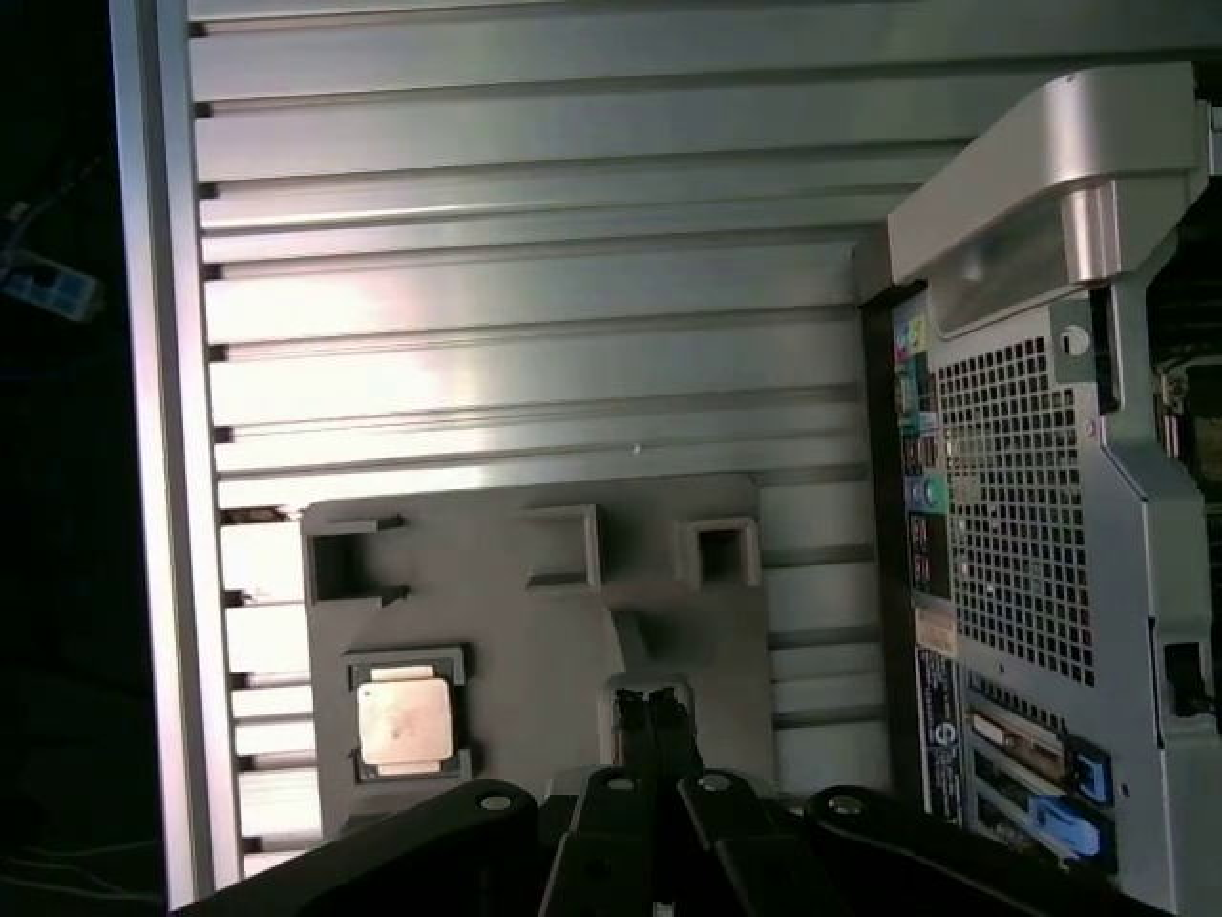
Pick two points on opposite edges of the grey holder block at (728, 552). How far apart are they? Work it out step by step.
Physical size ≈ 3.6 cm
Edges: (677, 556), (759, 550)
Size in the image = √((759 - 677)² + (556 - 550)²) = 82 px
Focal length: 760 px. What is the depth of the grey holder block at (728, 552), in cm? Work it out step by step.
Depth = focal length · physical size / size in the image = 760 · 3.6 / 82 = 33.4 cm
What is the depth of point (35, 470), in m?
1.167
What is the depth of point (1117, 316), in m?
0.218
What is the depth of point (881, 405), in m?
0.352
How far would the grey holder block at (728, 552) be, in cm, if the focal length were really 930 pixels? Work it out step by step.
Depth = focal length · physical size / size in the image = 930 · 3.6 / 82 = 40.8 cm
